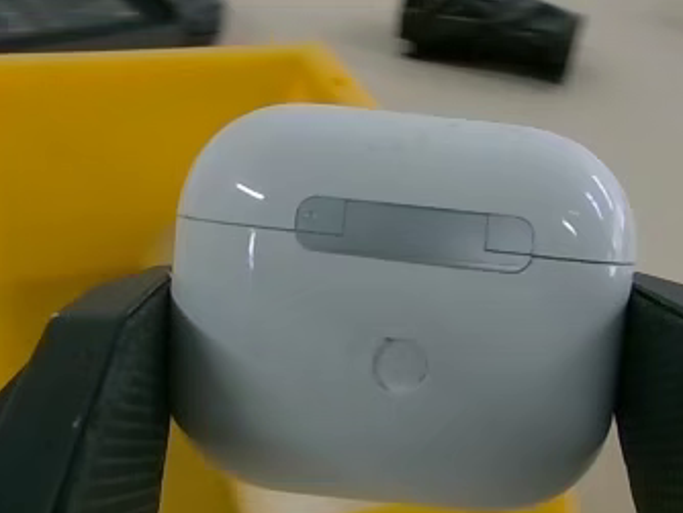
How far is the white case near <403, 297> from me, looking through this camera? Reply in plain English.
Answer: The photo places the white case near <403, 297> at a depth of 8.7 cm.
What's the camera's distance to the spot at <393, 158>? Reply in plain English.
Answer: The scene depth at the spot at <393, 158> is 9.0 cm.
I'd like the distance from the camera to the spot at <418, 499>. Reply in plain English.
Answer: Relative to the camera, the spot at <418, 499> sits at a depth of 9.0 cm.
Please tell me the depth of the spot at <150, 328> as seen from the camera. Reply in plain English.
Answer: The camera is separated from the spot at <150, 328> by 8.7 cm.
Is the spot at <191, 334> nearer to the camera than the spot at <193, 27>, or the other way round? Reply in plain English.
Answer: Looking at the spot at <193, 27> and the spot at <191, 334>, what sits nearer the lens is the spot at <191, 334>.
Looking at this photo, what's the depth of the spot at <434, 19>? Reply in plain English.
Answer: Measured from the camera, the spot at <434, 19> is 49.8 cm away.
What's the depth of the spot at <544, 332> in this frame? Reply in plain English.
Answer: In this image, the depth of the spot at <544, 332> is roughly 8.6 cm.
